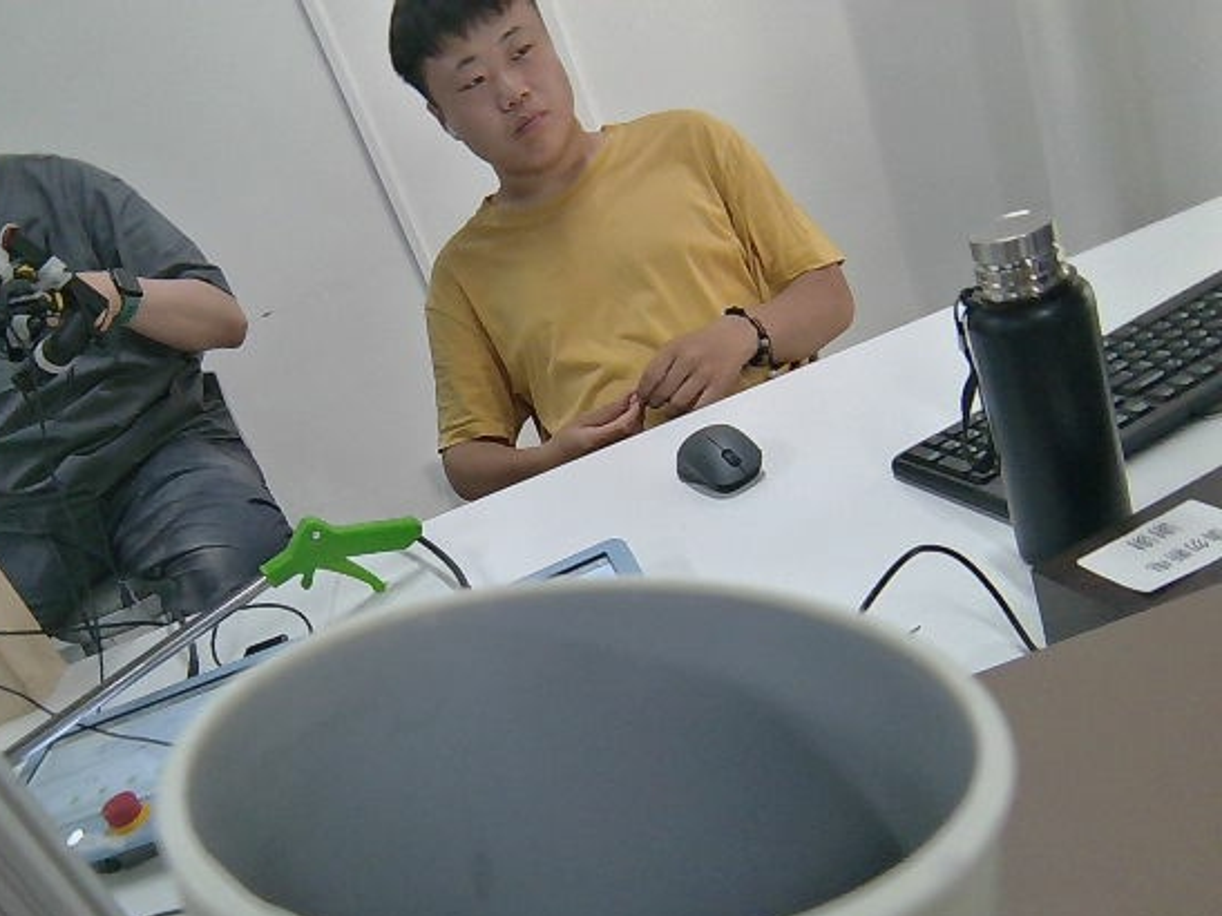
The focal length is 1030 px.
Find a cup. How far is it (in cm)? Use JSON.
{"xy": [624, 825], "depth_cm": 14.9}
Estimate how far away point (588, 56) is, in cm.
211.4
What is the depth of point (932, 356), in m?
1.033
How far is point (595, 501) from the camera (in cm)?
105.3
